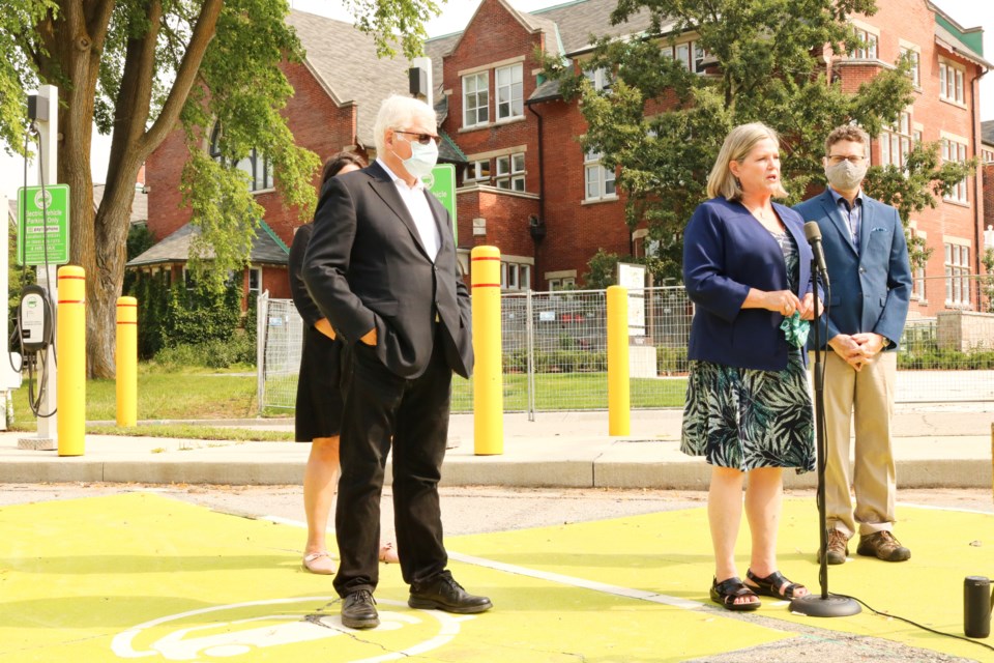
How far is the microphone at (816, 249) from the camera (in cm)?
450.4
